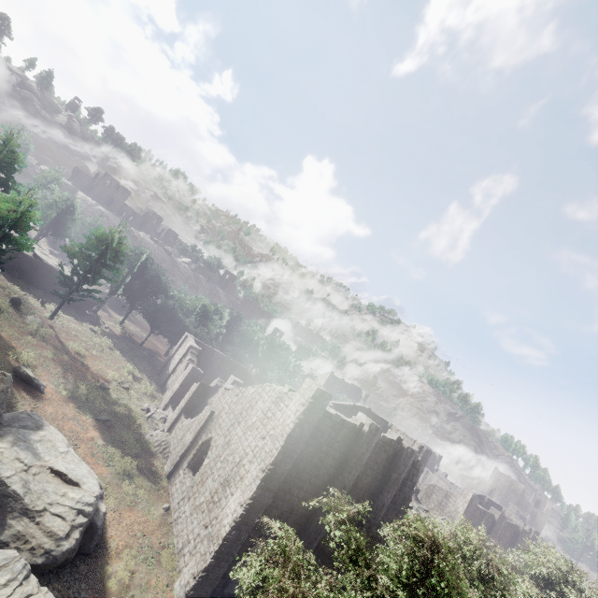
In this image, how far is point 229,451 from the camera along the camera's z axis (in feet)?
64.1

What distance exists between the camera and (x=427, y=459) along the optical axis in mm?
29594

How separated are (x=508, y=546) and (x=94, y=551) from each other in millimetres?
46180

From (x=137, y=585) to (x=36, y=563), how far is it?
5492mm

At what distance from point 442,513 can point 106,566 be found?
125 ft

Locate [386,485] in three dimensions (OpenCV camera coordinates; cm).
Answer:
(586, 1251, 2006)

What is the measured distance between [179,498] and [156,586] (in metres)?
5.69

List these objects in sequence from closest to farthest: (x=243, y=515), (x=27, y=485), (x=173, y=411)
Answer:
(x=27, y=485) < (x=243, y=515) < (x=173, y=411)

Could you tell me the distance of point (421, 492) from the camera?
134 feet

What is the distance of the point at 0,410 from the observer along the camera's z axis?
42.7 feet

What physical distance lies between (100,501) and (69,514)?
3.36 meters

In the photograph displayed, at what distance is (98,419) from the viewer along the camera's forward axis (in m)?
22.9

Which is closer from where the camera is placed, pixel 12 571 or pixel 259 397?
pixel 12 571

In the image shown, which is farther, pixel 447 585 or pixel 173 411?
pixel 173 411

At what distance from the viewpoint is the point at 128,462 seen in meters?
21.2

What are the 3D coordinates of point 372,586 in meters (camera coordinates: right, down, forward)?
(1.91, 7.47, 7.78)

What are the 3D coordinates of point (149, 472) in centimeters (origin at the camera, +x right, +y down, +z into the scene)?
(-1113, 1286, 2219)

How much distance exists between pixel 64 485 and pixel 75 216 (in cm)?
4958

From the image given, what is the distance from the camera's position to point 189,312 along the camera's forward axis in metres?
52.1

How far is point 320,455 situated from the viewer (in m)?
17.6

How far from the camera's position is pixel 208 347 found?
43219mm

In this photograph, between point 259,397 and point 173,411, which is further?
point 173,411

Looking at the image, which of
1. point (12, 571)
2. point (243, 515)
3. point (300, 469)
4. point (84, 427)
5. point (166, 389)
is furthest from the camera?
point (166, 389)
